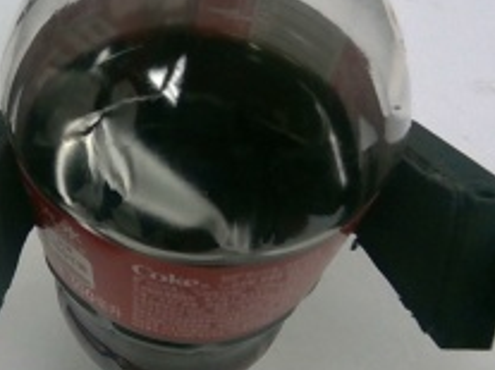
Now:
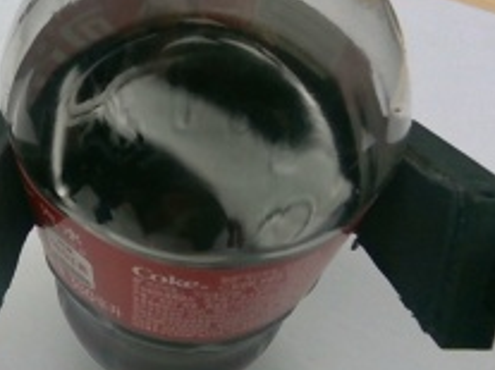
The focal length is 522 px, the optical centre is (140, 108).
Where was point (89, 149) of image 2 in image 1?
moved
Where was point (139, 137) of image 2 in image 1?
moved
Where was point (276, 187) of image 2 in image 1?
moved
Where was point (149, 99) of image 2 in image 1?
moved
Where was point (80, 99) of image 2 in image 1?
moved
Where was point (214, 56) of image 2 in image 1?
moved
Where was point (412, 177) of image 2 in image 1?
on the gripper
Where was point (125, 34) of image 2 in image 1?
moved
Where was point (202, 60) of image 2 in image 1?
moved
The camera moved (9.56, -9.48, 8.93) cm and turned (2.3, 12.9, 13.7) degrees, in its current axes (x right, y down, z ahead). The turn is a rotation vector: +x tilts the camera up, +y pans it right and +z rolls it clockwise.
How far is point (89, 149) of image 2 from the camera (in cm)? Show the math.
Same point in image 1: it moved, so can't triangulate
Depth by eye ≈ 6.8 cm
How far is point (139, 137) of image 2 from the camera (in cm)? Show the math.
Same point in image 1: it moved, so can't triangulate
Depth by eye ≈ 6.5 cm
